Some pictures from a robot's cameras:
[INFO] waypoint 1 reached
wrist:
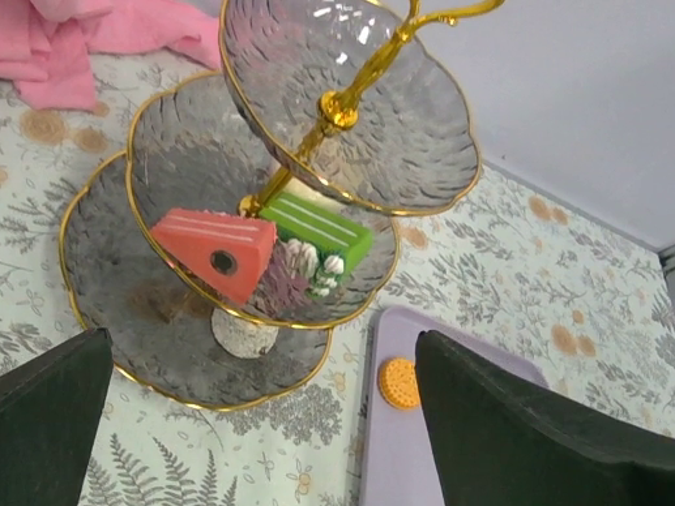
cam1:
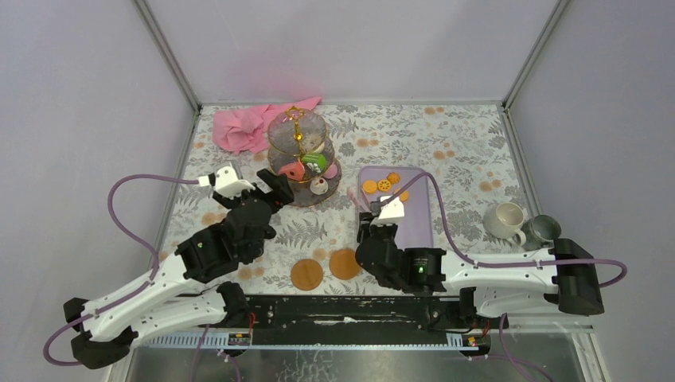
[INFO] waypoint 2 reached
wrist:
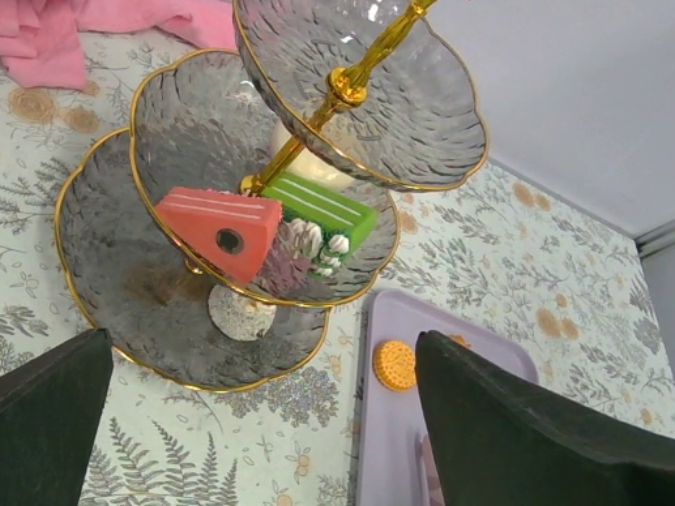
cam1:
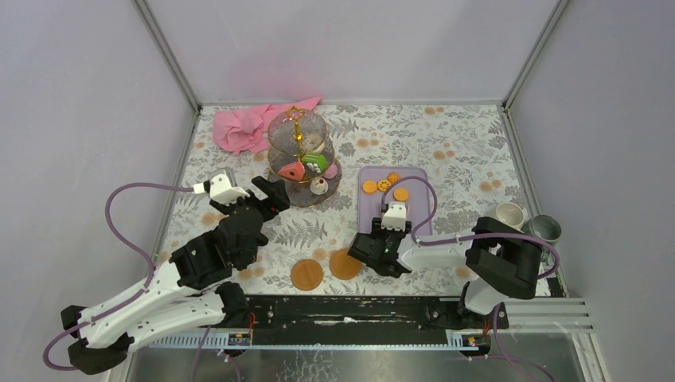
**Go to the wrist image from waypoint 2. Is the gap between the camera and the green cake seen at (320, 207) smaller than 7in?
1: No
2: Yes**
1: No

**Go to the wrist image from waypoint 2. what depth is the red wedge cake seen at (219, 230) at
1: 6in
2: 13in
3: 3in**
2: 13in

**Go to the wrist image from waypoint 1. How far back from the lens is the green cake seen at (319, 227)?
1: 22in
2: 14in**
2: 14in

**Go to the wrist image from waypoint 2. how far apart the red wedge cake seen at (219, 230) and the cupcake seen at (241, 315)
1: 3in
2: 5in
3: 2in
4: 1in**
2: 5in

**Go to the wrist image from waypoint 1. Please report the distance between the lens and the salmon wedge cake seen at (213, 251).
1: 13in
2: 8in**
1: 13in

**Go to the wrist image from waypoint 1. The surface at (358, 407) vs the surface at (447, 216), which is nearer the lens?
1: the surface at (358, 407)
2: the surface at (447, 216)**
1: the surface at (358, 407)

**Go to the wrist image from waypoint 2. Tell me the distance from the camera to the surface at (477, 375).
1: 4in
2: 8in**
1: 4in

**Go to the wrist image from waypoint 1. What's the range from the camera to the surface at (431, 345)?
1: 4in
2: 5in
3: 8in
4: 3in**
2: 5in

